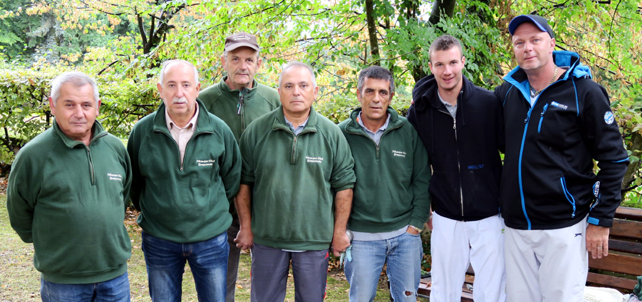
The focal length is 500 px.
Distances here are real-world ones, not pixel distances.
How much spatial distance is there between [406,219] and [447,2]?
12.7ft

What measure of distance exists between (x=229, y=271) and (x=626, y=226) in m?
3.29

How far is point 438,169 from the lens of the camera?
3.53 m

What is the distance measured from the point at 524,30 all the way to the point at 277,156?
1.80 metres

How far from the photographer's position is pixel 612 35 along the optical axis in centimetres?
732

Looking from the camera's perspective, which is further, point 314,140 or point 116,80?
point 116,80

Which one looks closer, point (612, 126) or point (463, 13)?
point (612, 126)

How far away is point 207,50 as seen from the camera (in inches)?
308

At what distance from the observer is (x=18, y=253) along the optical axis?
6.26 metres

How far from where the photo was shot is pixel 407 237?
11.7 ft

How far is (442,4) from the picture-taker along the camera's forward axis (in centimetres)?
649

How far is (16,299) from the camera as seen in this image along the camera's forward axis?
489cm

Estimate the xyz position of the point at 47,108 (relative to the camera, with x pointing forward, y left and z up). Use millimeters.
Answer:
(7832, 4262, 666)

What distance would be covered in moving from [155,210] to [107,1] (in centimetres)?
1182

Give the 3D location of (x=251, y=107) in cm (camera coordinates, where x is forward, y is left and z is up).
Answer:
(407, 56, 35)

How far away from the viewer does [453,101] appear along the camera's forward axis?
11.6 ft

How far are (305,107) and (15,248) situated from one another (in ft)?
16.9

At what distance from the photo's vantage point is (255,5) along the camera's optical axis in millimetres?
7215

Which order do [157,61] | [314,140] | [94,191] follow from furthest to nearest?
[157,61] > [314,140] > [94,191]

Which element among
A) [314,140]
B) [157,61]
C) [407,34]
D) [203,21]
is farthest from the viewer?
[157,61]

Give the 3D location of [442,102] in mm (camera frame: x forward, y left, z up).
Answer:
(3527, -850, 339)

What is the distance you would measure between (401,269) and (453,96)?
1274 mm

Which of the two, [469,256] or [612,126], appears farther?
[469,256]
